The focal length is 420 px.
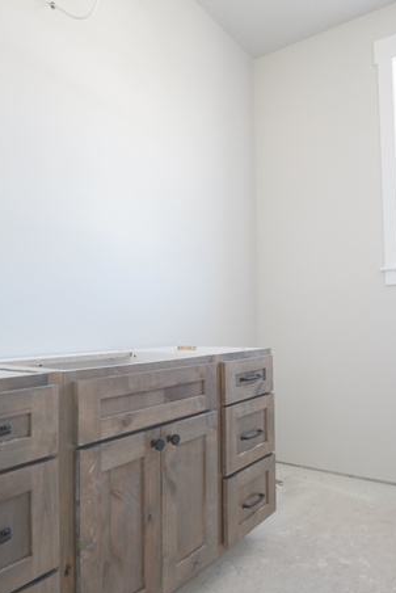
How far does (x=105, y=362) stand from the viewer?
5.69 ft

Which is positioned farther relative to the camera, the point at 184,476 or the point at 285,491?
the point at 285,491

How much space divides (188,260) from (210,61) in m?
1.27

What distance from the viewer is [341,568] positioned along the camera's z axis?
1.53 meters

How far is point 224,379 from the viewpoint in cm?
157

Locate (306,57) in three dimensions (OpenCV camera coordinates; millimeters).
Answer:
(730, -1596, 2825)

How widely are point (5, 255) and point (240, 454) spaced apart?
112 centimetres

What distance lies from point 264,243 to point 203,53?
1.23m

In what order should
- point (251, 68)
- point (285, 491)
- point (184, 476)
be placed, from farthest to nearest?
1. point (251, 68)
2. point (285, 491)
3. point (184, 476)

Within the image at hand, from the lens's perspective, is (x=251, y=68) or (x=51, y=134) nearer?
(x=51, y=134)

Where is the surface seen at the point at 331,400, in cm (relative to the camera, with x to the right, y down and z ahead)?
(84, 66, 261)

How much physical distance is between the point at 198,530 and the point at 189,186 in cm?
171

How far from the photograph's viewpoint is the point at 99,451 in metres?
1.09

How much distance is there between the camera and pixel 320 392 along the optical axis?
8.70ft

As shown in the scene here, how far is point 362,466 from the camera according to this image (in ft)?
8.09

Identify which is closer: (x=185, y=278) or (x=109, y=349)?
(x=109, y=349)

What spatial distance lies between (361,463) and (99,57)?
2.54 metres

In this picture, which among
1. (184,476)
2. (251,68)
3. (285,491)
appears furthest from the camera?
(251,68)

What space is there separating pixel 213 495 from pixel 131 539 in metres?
0.39

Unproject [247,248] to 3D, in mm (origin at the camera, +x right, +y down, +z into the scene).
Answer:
(346, -327, 2903)

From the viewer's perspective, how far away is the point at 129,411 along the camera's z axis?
3.91 ft

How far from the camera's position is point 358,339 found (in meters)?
2.54

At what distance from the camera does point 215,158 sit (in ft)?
8.63
